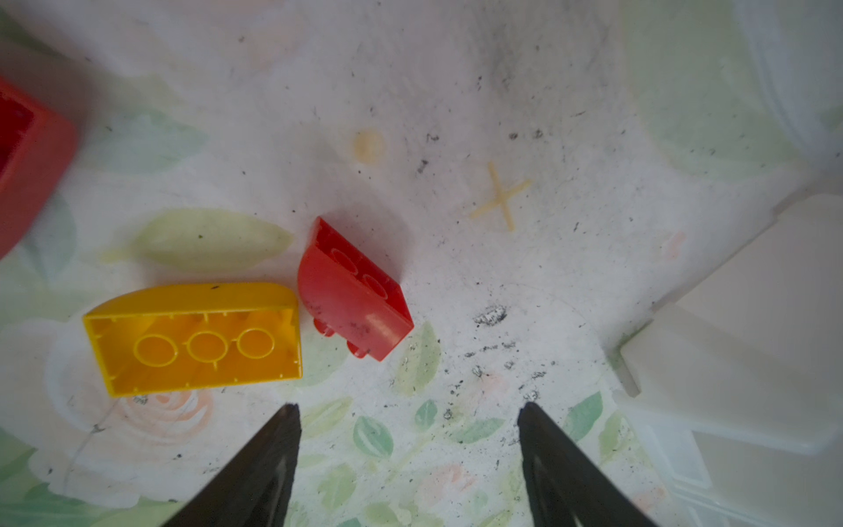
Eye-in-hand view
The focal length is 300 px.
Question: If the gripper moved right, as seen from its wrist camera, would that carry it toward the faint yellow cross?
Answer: Yes.

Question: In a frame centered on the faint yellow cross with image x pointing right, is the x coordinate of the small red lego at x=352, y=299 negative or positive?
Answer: Negative.

